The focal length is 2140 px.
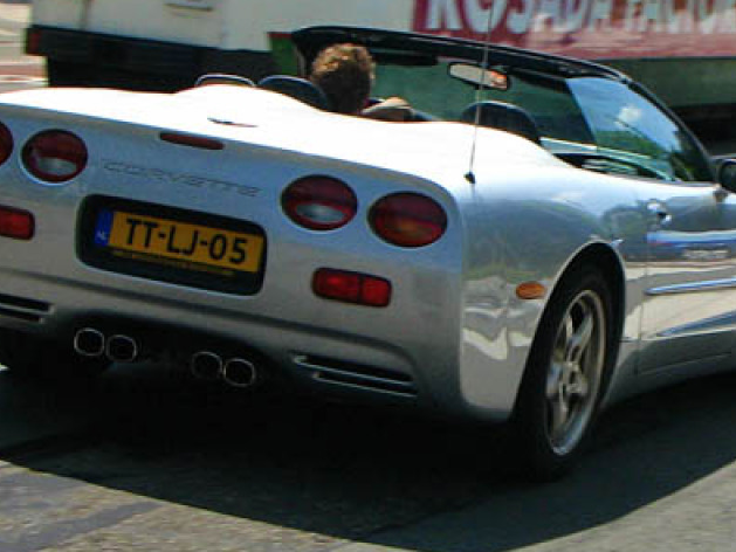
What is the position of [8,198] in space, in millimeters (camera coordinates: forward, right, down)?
(5785, -967, -210)

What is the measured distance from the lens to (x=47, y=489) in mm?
5418

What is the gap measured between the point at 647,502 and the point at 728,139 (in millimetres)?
12725

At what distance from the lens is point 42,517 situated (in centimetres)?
516

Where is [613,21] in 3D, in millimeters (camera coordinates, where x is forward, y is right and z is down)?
(15021, 1737, -1799)

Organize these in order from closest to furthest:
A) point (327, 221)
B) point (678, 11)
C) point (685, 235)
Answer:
point (327, 221)
point (685, 235)
point (678, 11)

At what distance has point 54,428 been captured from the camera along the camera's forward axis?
607cm

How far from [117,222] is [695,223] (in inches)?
76.8

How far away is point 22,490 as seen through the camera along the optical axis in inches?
212

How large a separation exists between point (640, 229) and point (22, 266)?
1773 millimetres

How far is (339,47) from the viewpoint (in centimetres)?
656

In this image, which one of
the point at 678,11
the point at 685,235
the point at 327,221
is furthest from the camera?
the point at 678,11

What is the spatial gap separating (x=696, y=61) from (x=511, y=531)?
447 inches

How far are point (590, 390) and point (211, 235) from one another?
126cm

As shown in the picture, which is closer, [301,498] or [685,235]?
[301,498]

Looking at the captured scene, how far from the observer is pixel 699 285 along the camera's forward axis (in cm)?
671

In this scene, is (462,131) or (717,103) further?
(717,103)

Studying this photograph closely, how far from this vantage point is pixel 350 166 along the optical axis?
17.8 feet

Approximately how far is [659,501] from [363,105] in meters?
1.53

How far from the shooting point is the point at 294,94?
6.40 metres

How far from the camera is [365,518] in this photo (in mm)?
5412

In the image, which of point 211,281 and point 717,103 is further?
point 717,103

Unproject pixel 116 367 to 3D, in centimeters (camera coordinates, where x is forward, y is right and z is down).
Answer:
(699, -82, 30)
